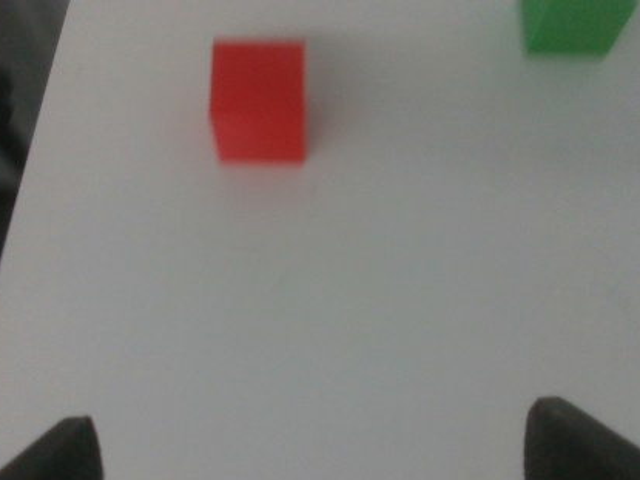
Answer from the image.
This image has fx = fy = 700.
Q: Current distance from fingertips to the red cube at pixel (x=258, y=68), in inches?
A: About 11 inches.
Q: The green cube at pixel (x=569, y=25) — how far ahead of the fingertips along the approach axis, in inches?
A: About 13 inches.
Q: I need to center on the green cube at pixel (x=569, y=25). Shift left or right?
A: Right.
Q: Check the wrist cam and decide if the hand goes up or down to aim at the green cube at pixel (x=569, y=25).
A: Up.
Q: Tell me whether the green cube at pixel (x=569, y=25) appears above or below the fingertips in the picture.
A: Above.
